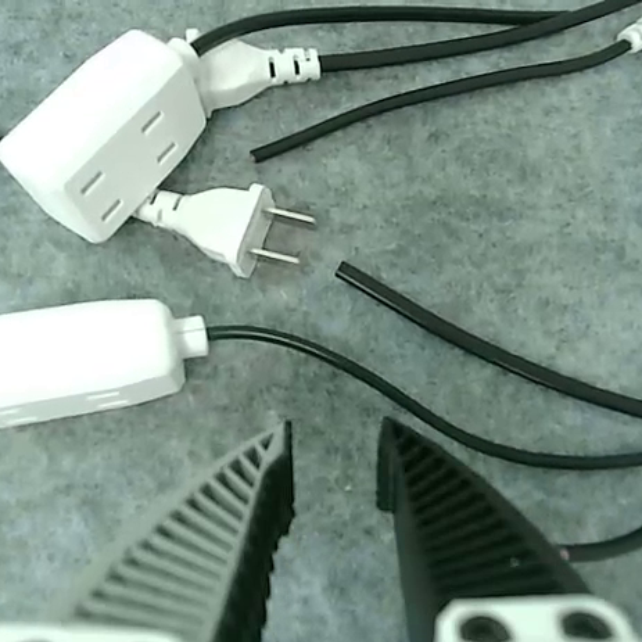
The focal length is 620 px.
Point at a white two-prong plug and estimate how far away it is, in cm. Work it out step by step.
Position in the image: (226, 221)
Edges: (207, 255), (244, 190)
Apparent size = √((244 - 207)² + (255 - 190)²) = 75 px
Real size ≈ 2.1 cm
Distance from the camera = focal length · real size / apparent size = 620 · 2.1 / 75 = 17.4 cm
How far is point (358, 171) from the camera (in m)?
0.19
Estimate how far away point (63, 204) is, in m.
0.15
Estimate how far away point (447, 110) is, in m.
0.20
